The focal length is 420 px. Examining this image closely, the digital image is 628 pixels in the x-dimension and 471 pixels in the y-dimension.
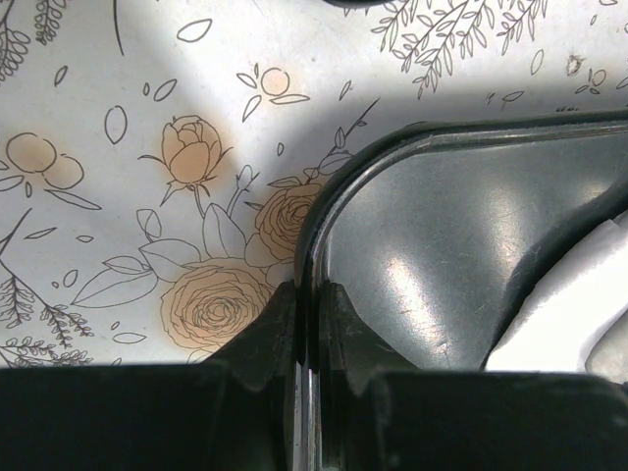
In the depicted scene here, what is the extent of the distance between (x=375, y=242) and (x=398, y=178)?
25 mm

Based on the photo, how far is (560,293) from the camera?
0.593ft

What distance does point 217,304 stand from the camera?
0.471 feet

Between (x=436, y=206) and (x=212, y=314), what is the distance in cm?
8.8

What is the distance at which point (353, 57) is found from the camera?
0.117 metres

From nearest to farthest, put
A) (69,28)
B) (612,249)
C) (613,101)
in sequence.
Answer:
(69,28)
(613,101)
(612,249)

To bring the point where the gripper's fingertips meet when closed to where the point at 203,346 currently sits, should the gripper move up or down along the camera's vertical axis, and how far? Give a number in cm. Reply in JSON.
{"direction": "down", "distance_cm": 2.0}

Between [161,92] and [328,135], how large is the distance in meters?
0.047

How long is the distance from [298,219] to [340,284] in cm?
2.9

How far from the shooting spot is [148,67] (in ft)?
0.339

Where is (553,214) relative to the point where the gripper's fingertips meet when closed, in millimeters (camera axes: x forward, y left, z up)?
(21, -98, 29)

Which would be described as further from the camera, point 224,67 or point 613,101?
point 613,101

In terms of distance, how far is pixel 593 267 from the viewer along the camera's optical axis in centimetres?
17.6

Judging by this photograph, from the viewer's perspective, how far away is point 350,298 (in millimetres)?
160

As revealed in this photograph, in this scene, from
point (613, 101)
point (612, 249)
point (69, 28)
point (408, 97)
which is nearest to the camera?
point (69, 28)

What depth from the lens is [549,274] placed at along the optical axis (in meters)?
0.183

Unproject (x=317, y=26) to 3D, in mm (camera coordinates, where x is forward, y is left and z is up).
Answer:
(110, -1, 54)

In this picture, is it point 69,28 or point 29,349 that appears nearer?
point 69,28

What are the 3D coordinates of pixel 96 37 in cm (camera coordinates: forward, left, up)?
(9.7, 5.0, 4.5)

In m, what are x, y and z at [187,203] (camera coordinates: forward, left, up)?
(0.123, 0.037, 0.009)

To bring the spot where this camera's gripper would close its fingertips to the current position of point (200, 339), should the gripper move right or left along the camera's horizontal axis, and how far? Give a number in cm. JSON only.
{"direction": "left", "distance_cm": 4.0}

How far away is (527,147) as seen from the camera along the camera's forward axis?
15.0 cm

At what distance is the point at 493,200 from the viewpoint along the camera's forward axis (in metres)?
0.158

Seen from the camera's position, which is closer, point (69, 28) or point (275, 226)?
point (69, 28)

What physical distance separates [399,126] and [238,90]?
51 mm

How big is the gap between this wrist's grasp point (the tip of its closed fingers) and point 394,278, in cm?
3.4

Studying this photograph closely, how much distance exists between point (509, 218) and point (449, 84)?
0.064 meters
